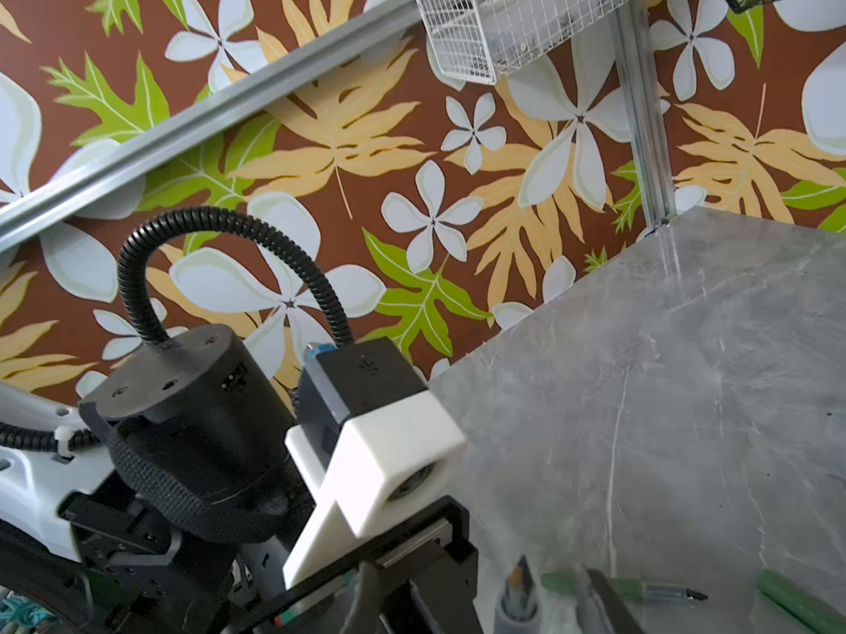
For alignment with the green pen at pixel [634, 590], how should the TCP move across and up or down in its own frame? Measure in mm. Right by 124 mm / down by 204 mm.
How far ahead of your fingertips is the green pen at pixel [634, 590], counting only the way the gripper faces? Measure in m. 0.147 m.
